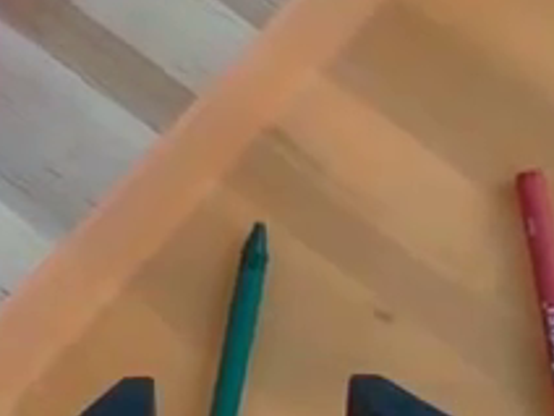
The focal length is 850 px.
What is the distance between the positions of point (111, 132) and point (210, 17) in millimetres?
46

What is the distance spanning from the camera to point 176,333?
243mm

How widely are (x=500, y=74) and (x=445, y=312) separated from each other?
73mm

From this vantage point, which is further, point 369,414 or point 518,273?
point 518,273

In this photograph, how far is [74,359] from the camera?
0.784 ft

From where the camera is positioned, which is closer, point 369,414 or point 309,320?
point 369,414

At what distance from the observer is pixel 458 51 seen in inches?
10.48

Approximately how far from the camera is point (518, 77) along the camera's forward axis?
267 millimetres

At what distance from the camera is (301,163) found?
0.256 m

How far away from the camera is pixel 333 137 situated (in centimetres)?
25.8

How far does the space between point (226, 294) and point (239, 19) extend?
0.083 meters

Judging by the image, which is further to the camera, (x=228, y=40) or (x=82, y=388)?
(x=228, y=40)

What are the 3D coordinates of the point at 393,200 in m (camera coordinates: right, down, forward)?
(0.033, -0.002, 0.256)

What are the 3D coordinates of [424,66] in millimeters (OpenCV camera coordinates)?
(43, -42, 265)

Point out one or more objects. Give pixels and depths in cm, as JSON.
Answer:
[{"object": "orange bin", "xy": [427, 105], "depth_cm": 26.2}]

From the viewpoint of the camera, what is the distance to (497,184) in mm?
260

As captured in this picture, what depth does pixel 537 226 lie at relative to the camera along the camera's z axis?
25.6 cm

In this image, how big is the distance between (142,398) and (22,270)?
15.8 cm
